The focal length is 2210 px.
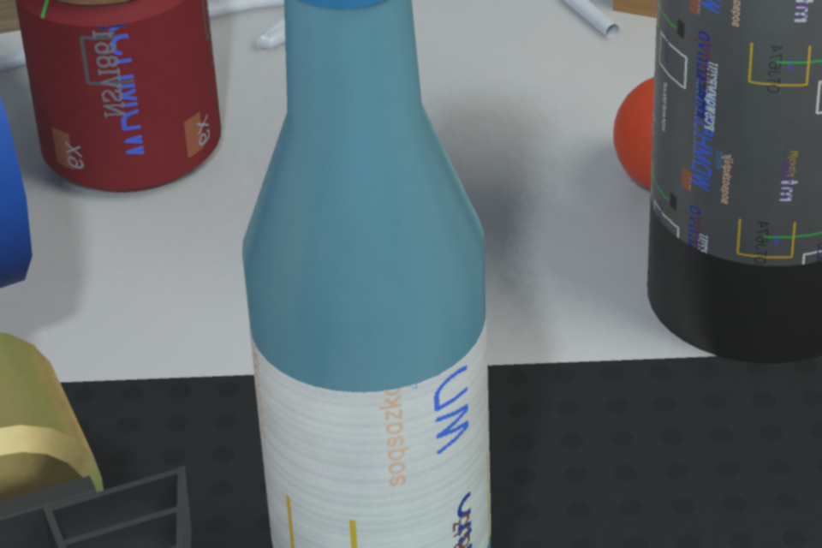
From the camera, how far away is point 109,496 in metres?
0.516

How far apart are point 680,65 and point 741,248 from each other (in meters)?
0.063

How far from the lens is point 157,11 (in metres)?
0.760

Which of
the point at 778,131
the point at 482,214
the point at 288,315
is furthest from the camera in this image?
the point at 482,214

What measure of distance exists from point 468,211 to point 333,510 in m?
0.087

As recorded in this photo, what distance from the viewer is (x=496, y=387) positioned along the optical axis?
2.335ft

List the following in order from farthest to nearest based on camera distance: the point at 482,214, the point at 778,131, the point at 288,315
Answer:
the point at 482,214 > the point at 778,131 > the point at 288,315

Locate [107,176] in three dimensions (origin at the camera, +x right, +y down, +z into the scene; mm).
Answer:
(-109, -35, 794)

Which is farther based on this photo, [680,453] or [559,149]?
[559,149]

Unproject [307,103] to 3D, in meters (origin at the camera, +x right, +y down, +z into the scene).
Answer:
(-0.024, -0.039, 0.507)

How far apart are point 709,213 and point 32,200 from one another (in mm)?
258

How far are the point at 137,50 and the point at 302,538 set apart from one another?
0.809 ft

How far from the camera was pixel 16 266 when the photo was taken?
642 mm

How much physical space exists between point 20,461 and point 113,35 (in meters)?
0.279

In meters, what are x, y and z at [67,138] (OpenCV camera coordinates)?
(-0.123, -0.048, 0.790)

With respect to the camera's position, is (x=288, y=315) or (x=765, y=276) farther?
(x=765, y=276)

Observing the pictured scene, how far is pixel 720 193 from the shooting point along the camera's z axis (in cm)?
68.1

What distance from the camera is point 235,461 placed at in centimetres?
68.9

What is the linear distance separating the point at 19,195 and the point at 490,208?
220 millimetres

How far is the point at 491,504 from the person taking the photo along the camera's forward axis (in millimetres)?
669

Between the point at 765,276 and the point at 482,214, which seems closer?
the point at 765,276

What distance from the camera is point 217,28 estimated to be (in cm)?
89.3

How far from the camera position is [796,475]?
67.4cm
